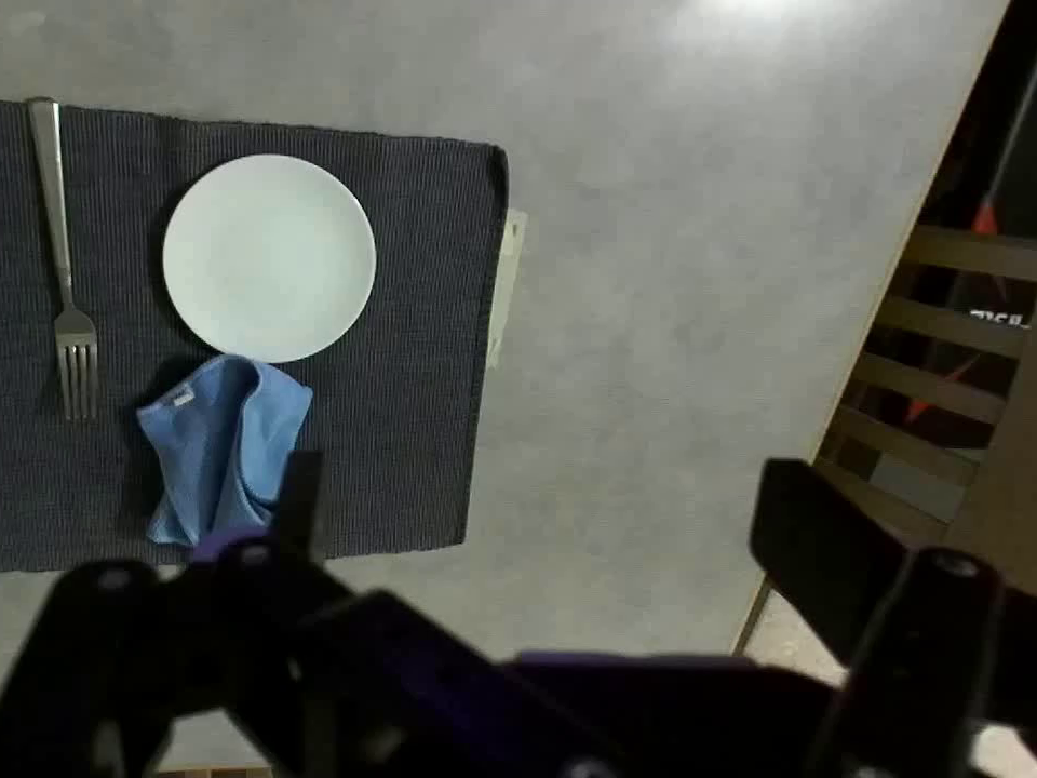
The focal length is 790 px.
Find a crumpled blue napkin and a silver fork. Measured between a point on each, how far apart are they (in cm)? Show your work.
Crumpled blue napkin: pixel (223, 443), depth ≈ 55.9 cm
Silver fork: pixel (53, 200), depth ≈ 48.9 cm
Offset in the image plane ≈ 17.8 cm
Depth offset = 55.9 − 48.9 = 7.0 cm
Distance = √(offset in the image plane² + depth offset²) = √(17.8² + 7.0²) = 19.1 cm
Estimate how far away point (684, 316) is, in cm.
62.7
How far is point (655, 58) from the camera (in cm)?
53.8
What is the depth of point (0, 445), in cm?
54.9
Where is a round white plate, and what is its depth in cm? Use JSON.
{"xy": [269, 257], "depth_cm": 53.0}
